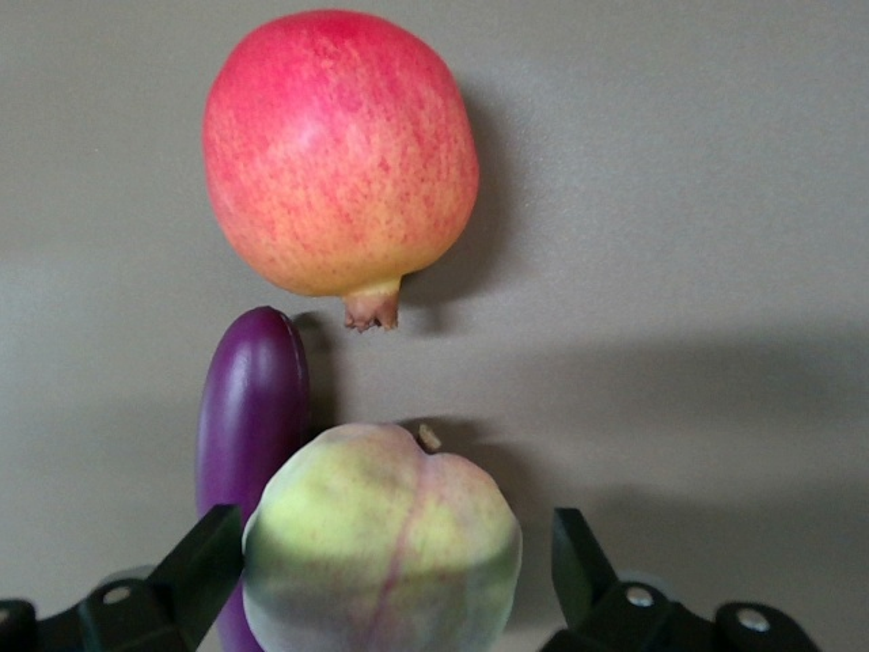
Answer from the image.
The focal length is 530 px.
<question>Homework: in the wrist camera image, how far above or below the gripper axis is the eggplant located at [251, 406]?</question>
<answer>up by 3.4cm</answer>
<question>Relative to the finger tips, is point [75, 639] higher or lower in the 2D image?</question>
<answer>lower</answer>
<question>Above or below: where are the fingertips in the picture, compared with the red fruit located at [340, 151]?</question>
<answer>below</answer>
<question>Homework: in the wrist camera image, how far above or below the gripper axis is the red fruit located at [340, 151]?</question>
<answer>up by 10.4cm</answer>
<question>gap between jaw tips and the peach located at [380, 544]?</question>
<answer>about 3.6cm</answer>
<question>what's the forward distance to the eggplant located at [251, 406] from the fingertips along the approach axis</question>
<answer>about 0.7cm</answer>
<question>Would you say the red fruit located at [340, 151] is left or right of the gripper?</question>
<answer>left</answer>
